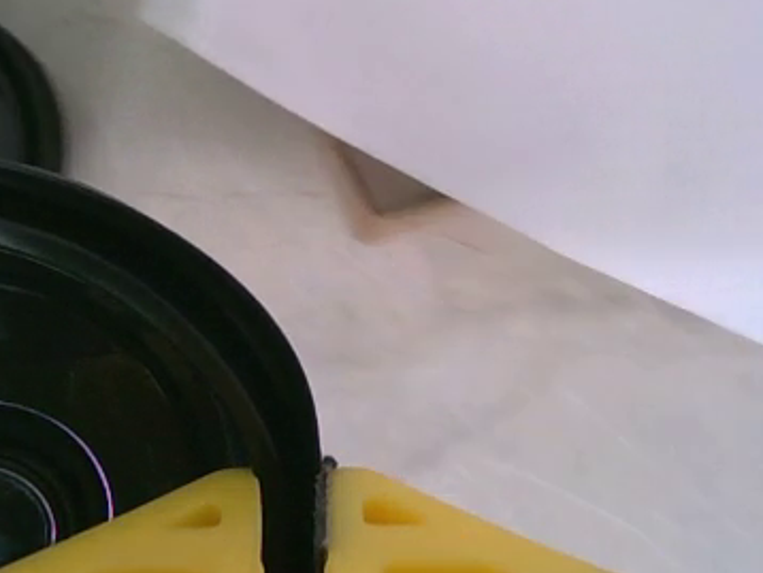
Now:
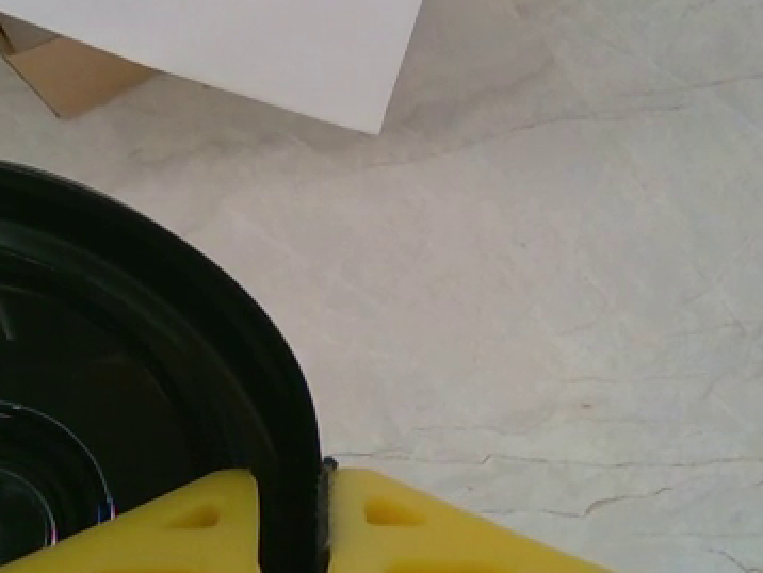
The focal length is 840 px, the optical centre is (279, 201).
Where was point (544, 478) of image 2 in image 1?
out of view
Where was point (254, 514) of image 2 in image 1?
on the gripper
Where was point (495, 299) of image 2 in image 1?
out of view
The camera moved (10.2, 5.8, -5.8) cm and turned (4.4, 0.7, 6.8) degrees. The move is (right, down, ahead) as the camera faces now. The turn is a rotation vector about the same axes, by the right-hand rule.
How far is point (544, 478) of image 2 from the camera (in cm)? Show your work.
Match in image 1: out of view, so can't triangulate
Estimated depth ≈ 26.8 cm
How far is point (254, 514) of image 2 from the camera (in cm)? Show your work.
Match in image 1: it moves with the camera, so can't triangulate
Estimated depth ≈ 7.8 cm
